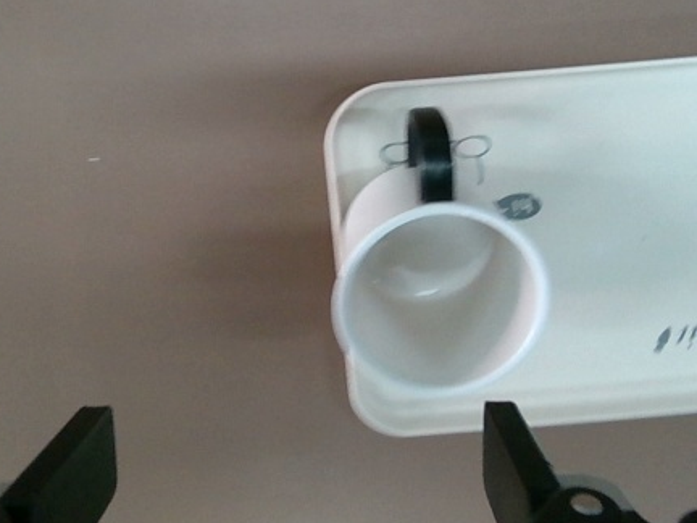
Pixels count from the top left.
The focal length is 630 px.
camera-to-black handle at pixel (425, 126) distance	28cm.
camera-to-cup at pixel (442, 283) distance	37cm.
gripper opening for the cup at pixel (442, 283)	9cm.
